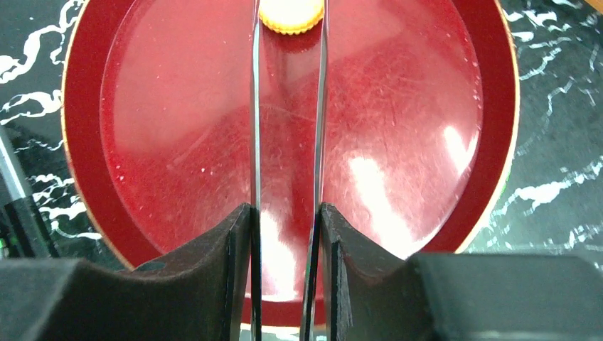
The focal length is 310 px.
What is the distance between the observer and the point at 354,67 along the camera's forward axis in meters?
0.22

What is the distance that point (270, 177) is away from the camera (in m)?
0.22

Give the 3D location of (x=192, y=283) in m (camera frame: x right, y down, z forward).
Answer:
(-0.023, 0.023, 0.064)

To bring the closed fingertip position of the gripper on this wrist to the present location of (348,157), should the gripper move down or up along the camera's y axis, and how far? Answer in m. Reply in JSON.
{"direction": "up", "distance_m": 0.029}

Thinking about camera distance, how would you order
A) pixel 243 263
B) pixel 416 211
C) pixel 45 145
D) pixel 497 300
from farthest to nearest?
pixel 45 145 → pixel 416 211 → pixel 243 263 → pixel 497 300

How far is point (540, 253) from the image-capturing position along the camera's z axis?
0.695 feet

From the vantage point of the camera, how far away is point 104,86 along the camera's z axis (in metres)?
0.23

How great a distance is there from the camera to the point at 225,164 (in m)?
0.23

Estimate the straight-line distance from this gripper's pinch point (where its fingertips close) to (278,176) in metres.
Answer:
0.07

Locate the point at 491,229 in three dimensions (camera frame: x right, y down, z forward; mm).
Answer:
(132, 39, 214)

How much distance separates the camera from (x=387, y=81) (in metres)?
0.22

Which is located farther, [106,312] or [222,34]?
[222,34]

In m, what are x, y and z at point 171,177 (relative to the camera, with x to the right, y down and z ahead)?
(-0.098, 0.003, 0.229)

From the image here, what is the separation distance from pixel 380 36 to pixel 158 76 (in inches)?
6.54

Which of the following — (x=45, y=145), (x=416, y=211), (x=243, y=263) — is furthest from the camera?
(x=45, y=145)

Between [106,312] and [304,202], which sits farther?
[304,202]

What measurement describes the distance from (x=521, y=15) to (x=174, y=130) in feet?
0.85

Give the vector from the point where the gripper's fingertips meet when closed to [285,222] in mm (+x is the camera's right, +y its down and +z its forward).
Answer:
(-4, 17, 72)

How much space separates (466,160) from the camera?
0.21m

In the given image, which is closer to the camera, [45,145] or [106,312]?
[106,312]

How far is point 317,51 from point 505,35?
0.12m

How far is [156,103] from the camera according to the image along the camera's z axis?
230 millimetres

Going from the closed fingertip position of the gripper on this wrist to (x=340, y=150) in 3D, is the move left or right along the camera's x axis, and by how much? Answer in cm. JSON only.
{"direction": "right", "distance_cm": 3.5}

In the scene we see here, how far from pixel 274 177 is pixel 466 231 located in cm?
13.1

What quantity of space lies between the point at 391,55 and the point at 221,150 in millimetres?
139

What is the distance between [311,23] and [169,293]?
0.20 meters

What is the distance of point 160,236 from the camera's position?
229 millimetres
